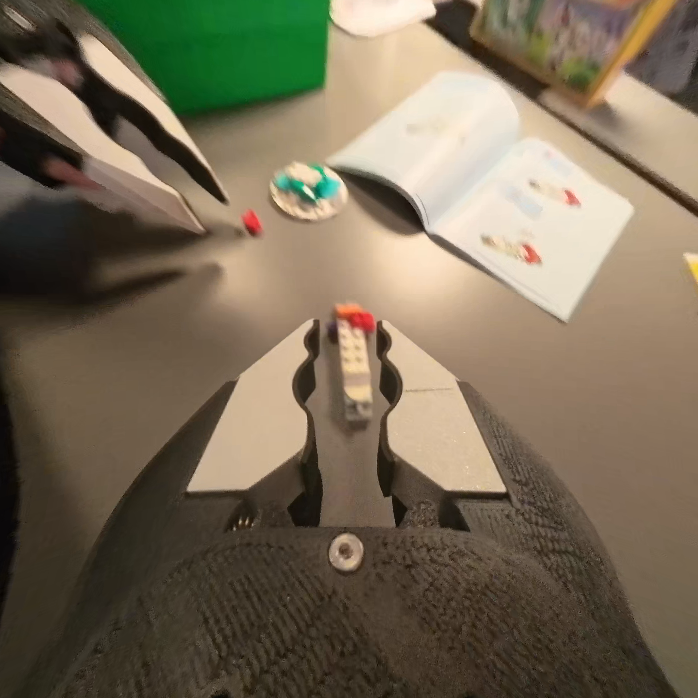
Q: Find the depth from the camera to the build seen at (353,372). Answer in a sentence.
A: The build seen at (353,372) is at a depth of 17.7cm.
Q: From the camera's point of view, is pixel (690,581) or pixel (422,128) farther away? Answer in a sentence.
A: Looking at pixel (422,128) and pixel (690,581), the one further back is pixel (422,128).
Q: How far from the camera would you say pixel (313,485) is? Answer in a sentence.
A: From the lens, pixel (313,485) is about 16.4cm away.
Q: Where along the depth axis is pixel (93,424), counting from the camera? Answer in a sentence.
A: The camera sees pixel (93,424) at a depth of 16.9cm.
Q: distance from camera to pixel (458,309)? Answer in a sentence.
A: The photo places pixel (458,309) at a depth of 22.0cm.
